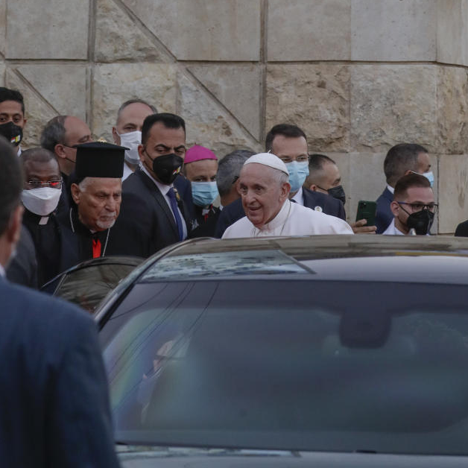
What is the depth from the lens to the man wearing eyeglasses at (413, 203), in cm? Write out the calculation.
Edges: (411, 171), (411, 236)
Actual size across the view: about 32.1 cm
Size in pixels = 236 - 171 = 65 px
Focal length: about 3120 px
Depth = focal length * actual size / size in pixels = 3120 * 32.1 / 65 = 1540.8 cm
